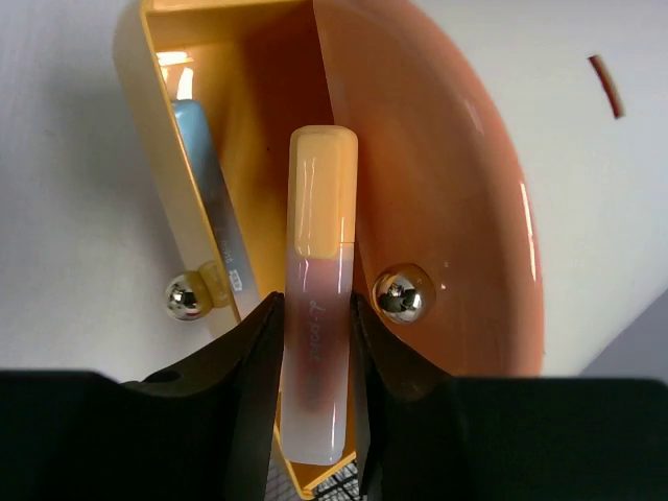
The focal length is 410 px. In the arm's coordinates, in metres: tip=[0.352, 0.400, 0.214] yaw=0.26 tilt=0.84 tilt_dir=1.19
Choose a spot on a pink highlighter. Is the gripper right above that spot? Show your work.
Pink highlighter: at (324, 150)
Going straight down, the gripper lands at: (317, 301)
Error right in the image ≈ 0.001 m
Error up in the image ≈ 0.054 m
Image right, in the arm's axes = (cos(yaw), sin(yaw)) = (cos(0.26), sin(0.26)) = (0.966, 0.257)
Image up, in the arm's axes = (-sin(yaw), cos(yaw)) = (-0.257, 0.966)
Move = error right · image right + error up · image up = 0.001 · (0.966, 0.257) + 0.054 · (-0.257, 0.966) = (-0.013, 0.052) m
New position = tip + move = (0.352, 0.400) + (-0.013, 0.052) = (0.339, 0.452) m
Length of the move = √((-0.013)² + 0.052²) = 0.054 m
Lined up (within 0.02 m)? 0.054 ≥ 0.02, so no
